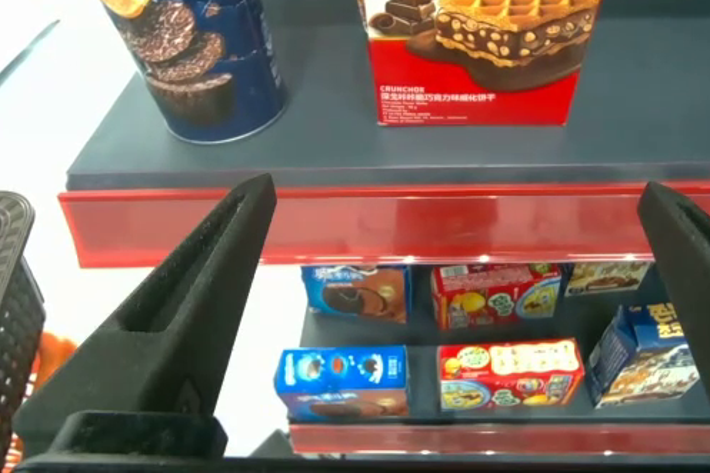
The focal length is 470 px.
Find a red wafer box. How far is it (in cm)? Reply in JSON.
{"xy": [526, 373], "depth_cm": 49.5}
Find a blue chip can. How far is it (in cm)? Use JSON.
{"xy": [183, 2], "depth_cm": 18.2}
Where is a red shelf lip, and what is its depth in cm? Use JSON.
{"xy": [586, 437], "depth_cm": 51.2}
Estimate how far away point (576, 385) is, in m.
0.51
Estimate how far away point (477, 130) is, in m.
0.23
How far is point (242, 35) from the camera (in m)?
0.20
